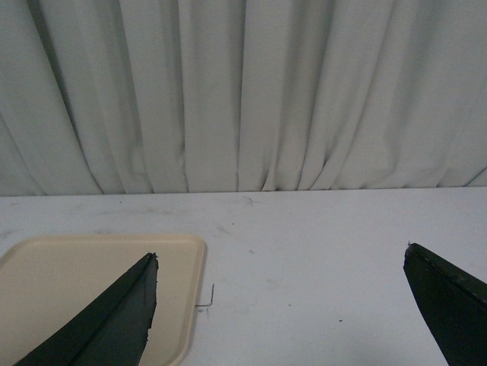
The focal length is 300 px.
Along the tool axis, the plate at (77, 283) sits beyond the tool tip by 227 mm.
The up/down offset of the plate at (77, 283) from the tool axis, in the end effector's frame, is 266 mm down.
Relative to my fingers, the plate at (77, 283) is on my left.
